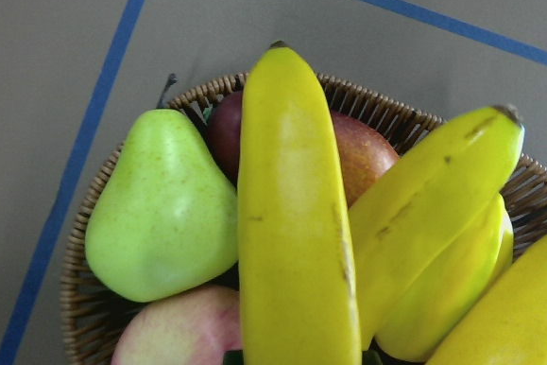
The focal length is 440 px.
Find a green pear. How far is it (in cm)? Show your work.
Location: (163, 203)
Edges: (85, 256), (219, 169)
Size in pixels = √((219 − 85)² + (256 − 169)²) = 160 px
Real size ≈ 6.9 cm
Distance = focal length × real size / size in pixels = 440 × 6.9 / 160 = 19.0 cm
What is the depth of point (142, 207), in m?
0.183
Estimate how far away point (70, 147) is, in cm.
28.7
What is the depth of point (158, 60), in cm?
30.0
